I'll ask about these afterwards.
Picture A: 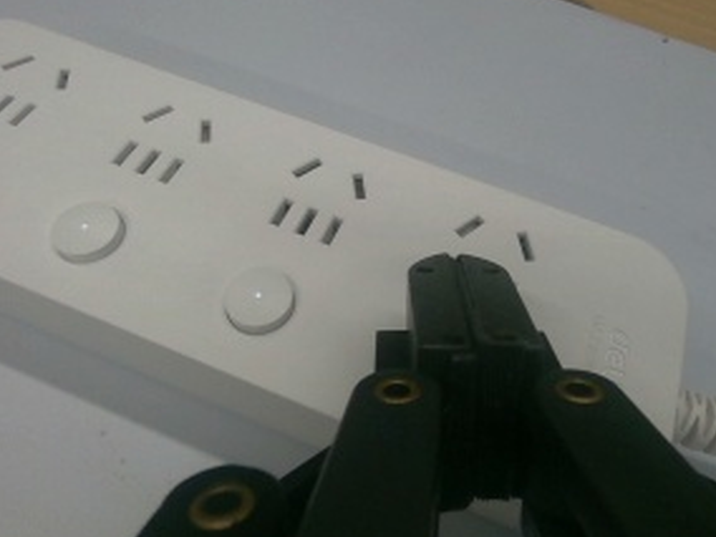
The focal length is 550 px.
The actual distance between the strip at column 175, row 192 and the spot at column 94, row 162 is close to 0.9 in.
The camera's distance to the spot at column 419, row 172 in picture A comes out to 5.3 in.
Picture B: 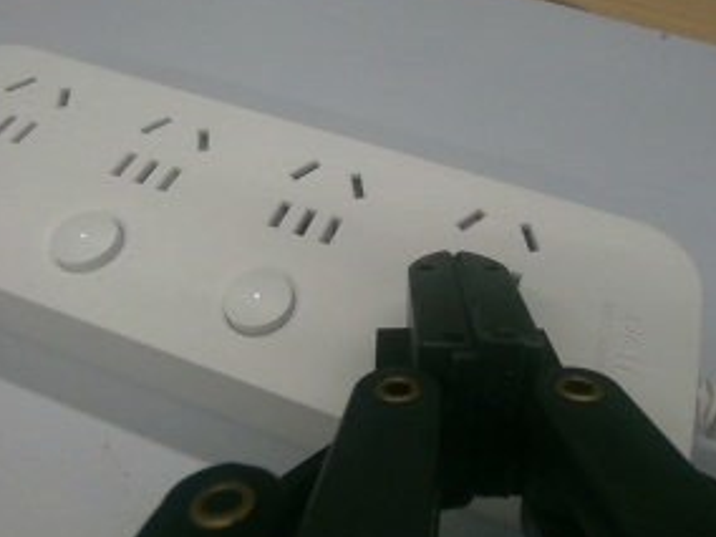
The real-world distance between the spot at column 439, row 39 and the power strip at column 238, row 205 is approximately 5.1 in.
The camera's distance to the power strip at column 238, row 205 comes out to 5.0 in.
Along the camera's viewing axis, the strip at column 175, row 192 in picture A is 5.1 in out.
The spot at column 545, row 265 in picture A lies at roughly 4.8 in from the camera.
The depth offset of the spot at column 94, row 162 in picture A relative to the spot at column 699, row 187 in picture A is -1.7 in.
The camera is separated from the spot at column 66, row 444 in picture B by 5.1 in.
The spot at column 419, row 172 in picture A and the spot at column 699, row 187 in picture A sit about 4.2 in from each other.
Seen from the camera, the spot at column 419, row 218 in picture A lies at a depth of 5.0 in.
